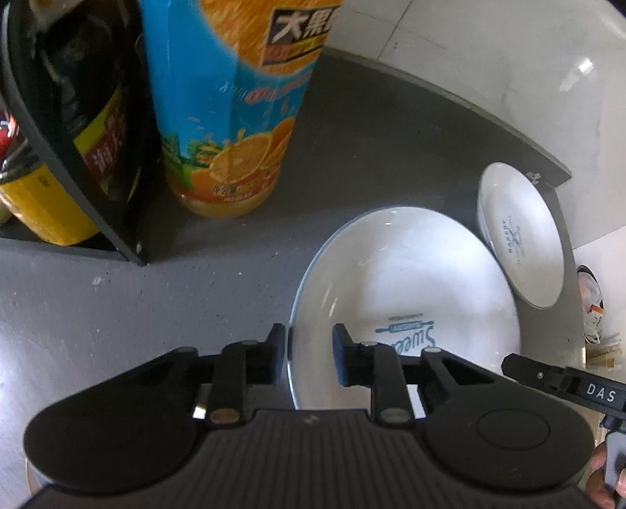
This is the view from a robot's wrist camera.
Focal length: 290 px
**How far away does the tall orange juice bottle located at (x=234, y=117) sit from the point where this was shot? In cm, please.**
10.4 centimeters

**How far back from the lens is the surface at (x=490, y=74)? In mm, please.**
228 millimeters

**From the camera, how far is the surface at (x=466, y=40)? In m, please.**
0.194 meters

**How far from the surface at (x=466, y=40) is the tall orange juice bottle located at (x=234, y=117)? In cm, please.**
25.9 centimeters

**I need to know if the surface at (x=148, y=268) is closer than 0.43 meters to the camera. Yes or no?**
yes

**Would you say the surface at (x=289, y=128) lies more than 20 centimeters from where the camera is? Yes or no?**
no

